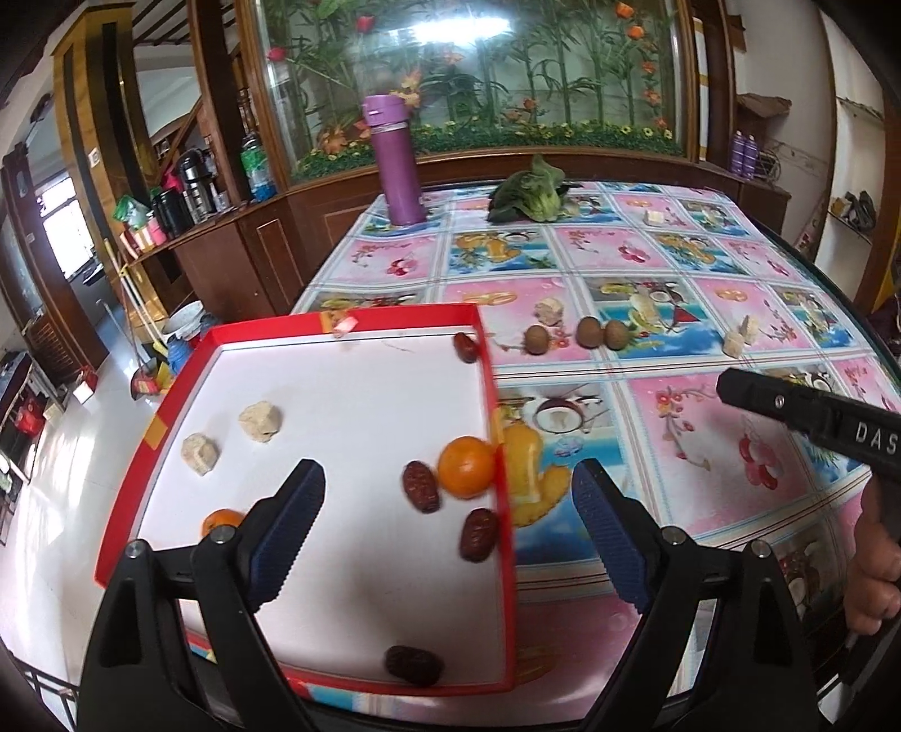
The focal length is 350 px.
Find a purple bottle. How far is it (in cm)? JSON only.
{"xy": [383, 110], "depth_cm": 39.3}
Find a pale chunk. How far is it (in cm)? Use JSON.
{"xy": [261, 420], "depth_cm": 20.9}
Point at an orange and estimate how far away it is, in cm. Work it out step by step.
Pixel: (467, 458)
Opposite edges: (466, 436), (466, 498)
Size in the image = 498 - 436 = 62 px
True size ≈ 3.3 cm
Distance from the camera = focal length · true size / size in the image = 350 · 3.3 / 62 = 18.6 cm
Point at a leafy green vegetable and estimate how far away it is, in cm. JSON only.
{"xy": [530, 191], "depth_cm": 43.3}
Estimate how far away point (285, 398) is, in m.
0.248
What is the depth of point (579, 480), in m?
0.105
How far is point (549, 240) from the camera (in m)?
0.421
